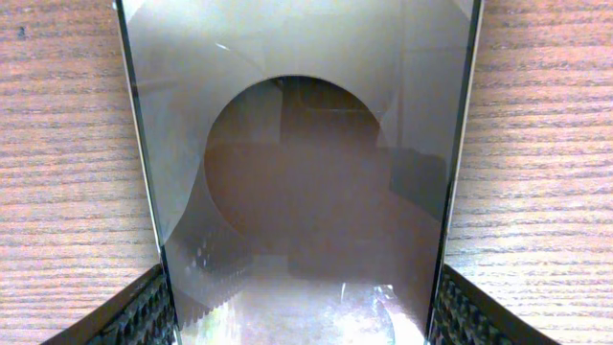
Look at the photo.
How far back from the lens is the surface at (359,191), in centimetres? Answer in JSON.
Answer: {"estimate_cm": 8.0}
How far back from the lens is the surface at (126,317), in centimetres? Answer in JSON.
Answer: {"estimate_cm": 6.3}
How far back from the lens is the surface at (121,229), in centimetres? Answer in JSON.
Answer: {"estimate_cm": 9.5}
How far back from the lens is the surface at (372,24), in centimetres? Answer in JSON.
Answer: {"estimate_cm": 6.7}
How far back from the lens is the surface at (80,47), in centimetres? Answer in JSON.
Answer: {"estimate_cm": 7.9}
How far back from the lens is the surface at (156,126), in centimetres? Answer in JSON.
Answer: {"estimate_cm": 7.4}
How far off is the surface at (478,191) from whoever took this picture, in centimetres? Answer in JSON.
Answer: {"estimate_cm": 8.8}
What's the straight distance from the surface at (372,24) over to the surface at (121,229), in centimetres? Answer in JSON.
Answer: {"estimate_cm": 9.1}
